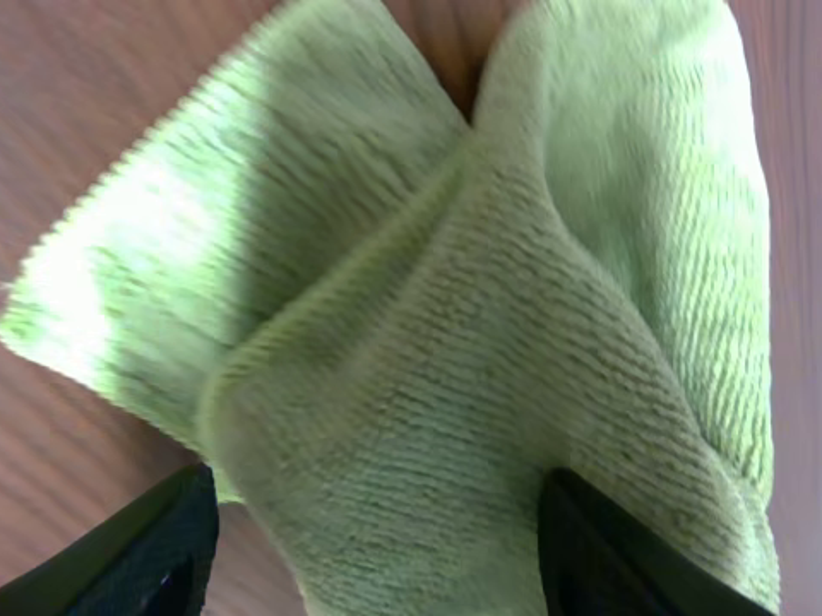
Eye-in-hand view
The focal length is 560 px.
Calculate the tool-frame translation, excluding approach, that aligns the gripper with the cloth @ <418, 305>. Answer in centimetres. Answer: Right by 0.8 cm / up by 2.8 cm.
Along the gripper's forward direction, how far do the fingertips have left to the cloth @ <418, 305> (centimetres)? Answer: 2.3 cm.
